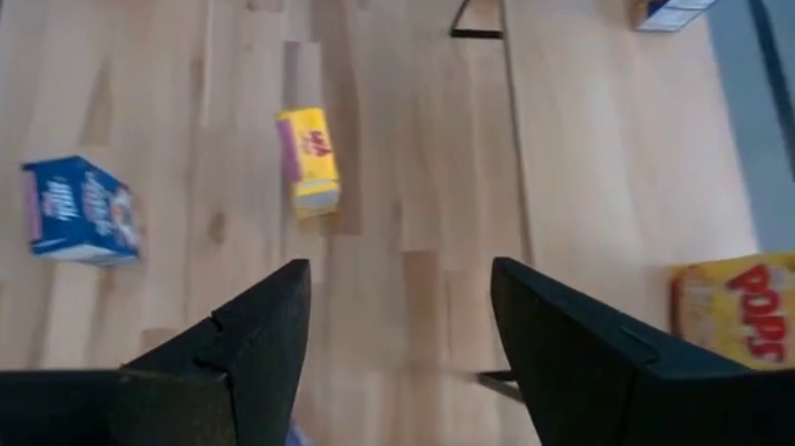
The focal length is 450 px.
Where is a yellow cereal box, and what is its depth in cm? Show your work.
Position in the image: (302, 128)
Opposite edges: (284, 167), (332, 155)
Span in pixels = sqrt((332 - 284)**2 + (167 - 155)**2) = 49 px
Real span ~ 4.1 cm
Distance = focal length * real span / span in pixels = 450 * 4.1 / 49 = 37.7 cm
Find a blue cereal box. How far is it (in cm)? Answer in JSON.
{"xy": [78, 201], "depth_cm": 34.0}
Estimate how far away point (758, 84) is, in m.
1.405
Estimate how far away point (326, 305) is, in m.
0.461
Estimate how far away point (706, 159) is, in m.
0.377
